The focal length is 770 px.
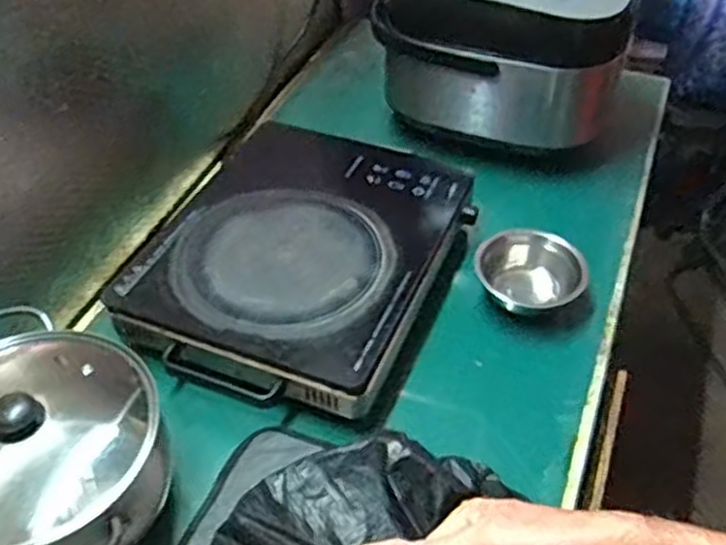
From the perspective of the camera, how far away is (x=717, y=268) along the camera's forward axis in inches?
85.95

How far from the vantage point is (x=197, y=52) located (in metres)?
1.076

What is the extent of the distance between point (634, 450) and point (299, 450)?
1298 millimetres

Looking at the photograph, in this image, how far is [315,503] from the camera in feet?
2.129

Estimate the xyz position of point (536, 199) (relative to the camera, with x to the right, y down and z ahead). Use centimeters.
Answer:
(25.8, -10.9, 114.8)

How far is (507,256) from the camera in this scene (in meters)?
0.951

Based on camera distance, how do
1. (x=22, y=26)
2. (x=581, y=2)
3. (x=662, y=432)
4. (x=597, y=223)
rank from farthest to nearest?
(x=662, y=432) > (x=597, y=223) > (x=581, y=2) > (x=22, y=26)

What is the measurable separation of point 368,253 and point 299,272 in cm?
8.5

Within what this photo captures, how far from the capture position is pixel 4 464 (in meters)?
0.722

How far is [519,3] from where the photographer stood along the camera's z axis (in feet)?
3.237

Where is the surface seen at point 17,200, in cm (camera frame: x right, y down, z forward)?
(-35.4, -7.4, 78.8)

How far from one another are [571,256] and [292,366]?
39.1 centimetres

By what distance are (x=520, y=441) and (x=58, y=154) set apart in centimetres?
58.5

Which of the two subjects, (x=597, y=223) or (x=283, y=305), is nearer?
(x=283, y=305)

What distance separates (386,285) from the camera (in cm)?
85.0

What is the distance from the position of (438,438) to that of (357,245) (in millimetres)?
238

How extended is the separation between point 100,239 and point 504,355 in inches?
20.21

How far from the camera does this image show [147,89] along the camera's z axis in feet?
3.192

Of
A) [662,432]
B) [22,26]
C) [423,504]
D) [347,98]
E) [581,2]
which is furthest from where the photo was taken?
[662,432]

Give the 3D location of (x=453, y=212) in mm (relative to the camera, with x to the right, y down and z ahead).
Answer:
(120, -79, 1025)

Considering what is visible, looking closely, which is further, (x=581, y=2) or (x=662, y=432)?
(x=662, y=432)

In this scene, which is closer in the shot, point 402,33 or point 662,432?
point 402,33

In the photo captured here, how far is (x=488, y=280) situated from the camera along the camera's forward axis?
3.096 ft
